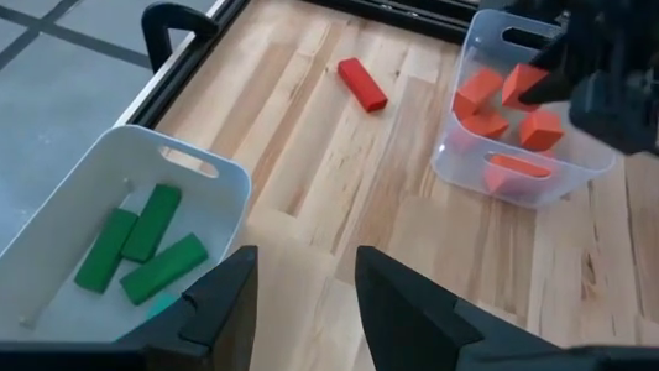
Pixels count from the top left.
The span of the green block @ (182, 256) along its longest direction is 74 mm.
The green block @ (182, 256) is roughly 26 mm across.
